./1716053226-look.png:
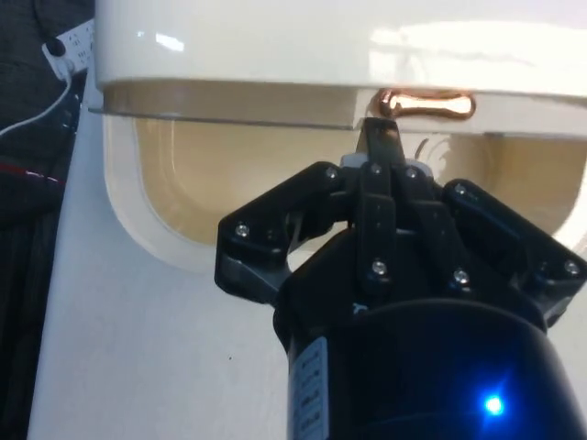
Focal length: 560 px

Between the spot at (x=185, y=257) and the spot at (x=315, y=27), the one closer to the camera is the spot at (x=315, y=27).
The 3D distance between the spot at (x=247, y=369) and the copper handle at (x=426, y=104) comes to fifteen inches.
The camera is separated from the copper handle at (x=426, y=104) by ten inches.
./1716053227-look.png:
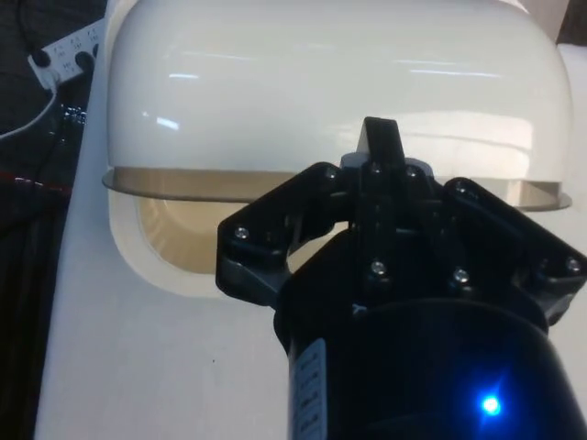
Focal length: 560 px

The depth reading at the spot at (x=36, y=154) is fifty-three inches.
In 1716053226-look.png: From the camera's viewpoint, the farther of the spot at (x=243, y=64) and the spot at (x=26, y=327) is the spot at (x=26, y=327).
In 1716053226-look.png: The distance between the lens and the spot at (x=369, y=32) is nine inches.
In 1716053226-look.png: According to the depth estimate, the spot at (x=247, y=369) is twenty-two inches from the camera.
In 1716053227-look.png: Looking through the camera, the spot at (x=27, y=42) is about fifty-one inches away.
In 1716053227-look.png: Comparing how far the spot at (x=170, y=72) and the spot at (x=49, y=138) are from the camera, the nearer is the spot at (x=170, y=72).
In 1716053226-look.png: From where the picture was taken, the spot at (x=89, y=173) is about twenty inches away.
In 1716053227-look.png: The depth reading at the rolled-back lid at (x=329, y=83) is thirteen inches.
